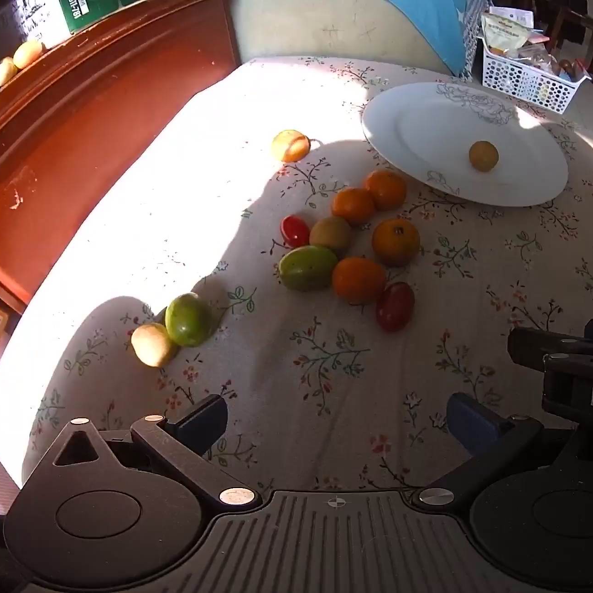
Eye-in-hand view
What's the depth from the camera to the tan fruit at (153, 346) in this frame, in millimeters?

Estimated at 178 mm.

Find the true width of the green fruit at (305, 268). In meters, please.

0.03 m, roughly.

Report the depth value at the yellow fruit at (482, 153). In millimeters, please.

Close to 241 mm.

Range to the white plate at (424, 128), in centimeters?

29 cm, roughly.

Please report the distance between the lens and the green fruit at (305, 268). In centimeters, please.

It's 19 cm away.

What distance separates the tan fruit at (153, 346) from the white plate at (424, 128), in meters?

Approximately 0.29 m.

